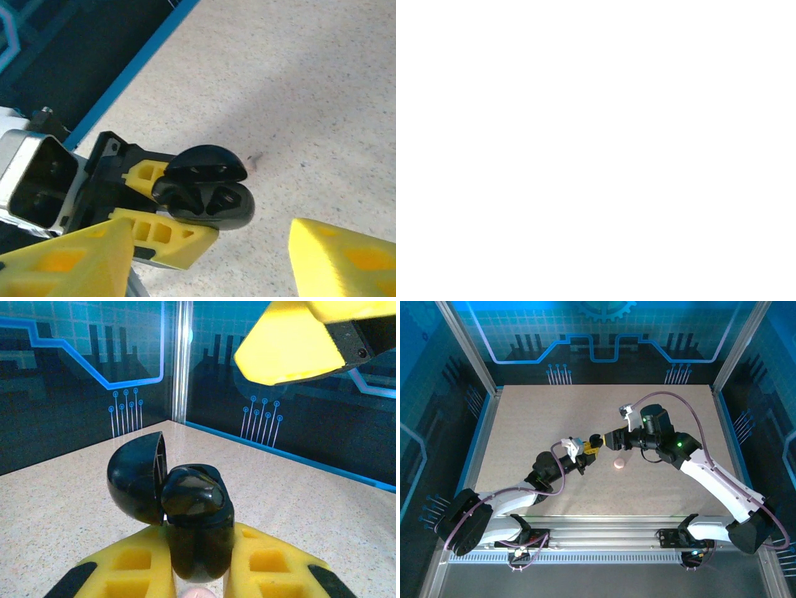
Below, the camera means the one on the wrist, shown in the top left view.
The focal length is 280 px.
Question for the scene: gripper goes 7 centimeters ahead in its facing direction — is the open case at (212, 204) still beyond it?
No.
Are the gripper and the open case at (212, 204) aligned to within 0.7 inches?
No.
